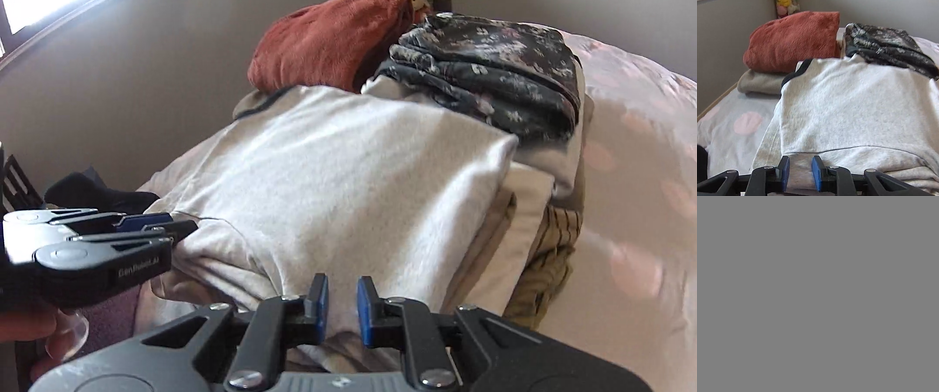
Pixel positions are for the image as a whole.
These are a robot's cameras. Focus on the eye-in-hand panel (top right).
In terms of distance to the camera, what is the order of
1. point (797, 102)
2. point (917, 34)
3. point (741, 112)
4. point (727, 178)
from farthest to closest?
point (917, 34) → point (741, 112) → point (797, 102) → point (727, 178)

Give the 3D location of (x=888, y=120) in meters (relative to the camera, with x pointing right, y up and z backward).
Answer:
(0.077, -0.022, -0.171)

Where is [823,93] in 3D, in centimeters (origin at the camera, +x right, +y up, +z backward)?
(0.7, 0.6, -22.8)

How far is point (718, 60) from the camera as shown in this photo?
116.9cm

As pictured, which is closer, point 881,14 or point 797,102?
point 797,102

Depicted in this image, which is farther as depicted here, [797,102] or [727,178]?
[797,102]

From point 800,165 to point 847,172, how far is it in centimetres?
5.8

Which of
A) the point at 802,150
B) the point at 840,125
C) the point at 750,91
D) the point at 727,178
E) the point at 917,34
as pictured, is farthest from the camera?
the point at 917,34

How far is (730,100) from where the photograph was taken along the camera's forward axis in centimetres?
43.6

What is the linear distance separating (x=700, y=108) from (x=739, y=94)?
901mm

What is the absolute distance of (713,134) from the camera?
12.92 inches

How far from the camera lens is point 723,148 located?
0.29 m

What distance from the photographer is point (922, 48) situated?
78.0 centimetres

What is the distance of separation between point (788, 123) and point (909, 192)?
14.9 cm

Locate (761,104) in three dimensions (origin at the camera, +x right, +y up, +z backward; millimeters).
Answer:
(-138, -15, -403)

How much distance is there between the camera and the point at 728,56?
126.4 cm

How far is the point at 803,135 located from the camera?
16.8 cm

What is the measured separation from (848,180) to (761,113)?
328mm

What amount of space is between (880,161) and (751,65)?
411 millimetres

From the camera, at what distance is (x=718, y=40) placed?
3.715ft

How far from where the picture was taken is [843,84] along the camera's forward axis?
9.37 inches

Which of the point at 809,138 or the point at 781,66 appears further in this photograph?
the point at 781,66

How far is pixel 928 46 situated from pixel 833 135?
992mm
